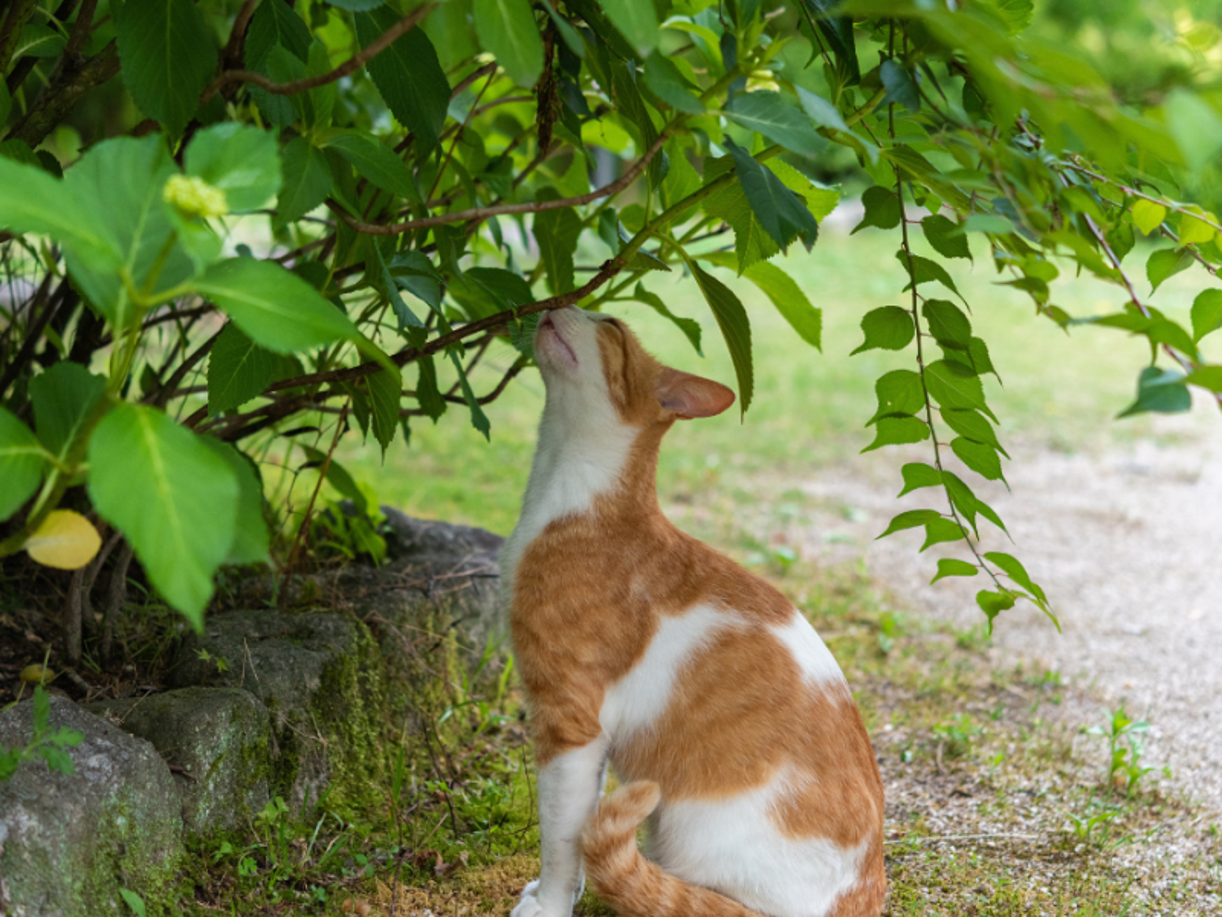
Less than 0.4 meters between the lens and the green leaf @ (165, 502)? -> nope
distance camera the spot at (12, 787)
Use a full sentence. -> The camera's distance to the spot at (12, 787) comes out to 0.946 meters.
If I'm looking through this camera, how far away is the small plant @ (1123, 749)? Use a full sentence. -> The camera sees the small plant @ (1123, 749) at a depth of 1.312 meters.
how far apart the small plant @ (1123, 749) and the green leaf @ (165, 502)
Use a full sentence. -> Measured point to point, the small plant @ (1123, 749) and the green leaf @ (165, 502) are 0.932 meters apart.
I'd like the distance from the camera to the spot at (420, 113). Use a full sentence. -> Looking through the camera, the spot at (420, 113) is about 0.955 meters away.
